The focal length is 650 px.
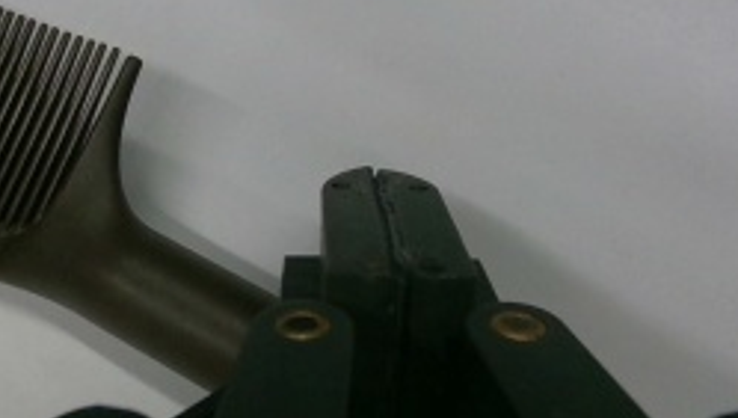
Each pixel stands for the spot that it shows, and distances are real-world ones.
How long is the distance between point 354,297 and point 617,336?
6.1 cm

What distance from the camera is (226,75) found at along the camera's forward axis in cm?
13.0

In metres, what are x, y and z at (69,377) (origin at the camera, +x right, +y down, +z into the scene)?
(-0.054, 0.030, 0.113)

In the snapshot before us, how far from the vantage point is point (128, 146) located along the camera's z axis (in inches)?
4.95

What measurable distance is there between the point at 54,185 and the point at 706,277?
0.11m

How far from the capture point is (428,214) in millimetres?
86

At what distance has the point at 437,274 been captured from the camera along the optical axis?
0.242ft

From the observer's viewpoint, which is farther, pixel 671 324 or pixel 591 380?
pixel 671 324

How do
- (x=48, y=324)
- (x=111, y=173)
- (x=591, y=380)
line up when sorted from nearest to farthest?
(x=591, y=380) < (x=111, y=173) < (x=48, y=324)

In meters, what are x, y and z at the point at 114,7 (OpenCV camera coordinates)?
(-0.056, -0.044, 0.135)

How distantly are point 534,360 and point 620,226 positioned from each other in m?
0.06

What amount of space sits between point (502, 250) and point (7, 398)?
9.3 cm

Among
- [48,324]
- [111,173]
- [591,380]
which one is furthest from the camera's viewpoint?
[48,324]

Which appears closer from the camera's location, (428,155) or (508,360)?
(508,360)

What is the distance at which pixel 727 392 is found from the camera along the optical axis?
0.369 ft

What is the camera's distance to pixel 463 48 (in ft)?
0.43

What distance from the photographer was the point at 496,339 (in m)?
0.07

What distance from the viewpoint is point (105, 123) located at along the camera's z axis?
0.307 ft

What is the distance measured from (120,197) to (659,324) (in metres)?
0.09

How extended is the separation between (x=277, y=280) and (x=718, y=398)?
0.252 feet

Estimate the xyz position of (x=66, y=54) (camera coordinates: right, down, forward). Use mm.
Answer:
(-49, -25, 100)

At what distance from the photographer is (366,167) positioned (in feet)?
0.40

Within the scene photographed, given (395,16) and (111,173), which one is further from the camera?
(395,16)
